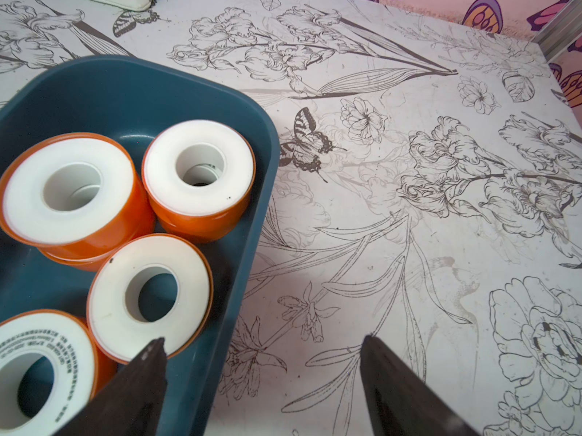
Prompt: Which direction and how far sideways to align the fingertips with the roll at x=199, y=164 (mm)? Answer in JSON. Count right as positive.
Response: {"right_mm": -49}

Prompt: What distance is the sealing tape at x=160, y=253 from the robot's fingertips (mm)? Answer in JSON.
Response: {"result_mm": 96}

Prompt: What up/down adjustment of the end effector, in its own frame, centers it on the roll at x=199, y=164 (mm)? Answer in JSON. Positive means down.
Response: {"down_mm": -39}

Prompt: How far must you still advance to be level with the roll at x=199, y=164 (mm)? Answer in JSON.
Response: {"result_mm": 110}

